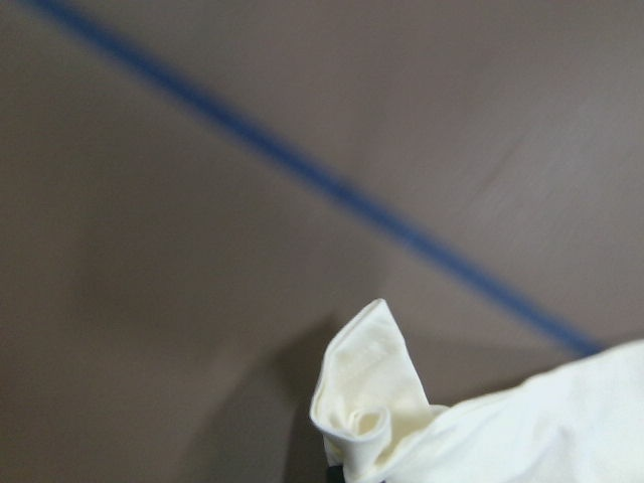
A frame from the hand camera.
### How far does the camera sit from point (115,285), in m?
Point (115,285) sits about 0.191 metres away.

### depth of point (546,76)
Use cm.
The depth is 22.9 centimetres.

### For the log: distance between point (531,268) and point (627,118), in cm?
Close to 9.4 centimetres.

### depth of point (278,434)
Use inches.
7.6 inches or so.

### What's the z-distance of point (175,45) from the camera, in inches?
8.0 inches.

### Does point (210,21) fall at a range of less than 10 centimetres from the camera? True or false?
false

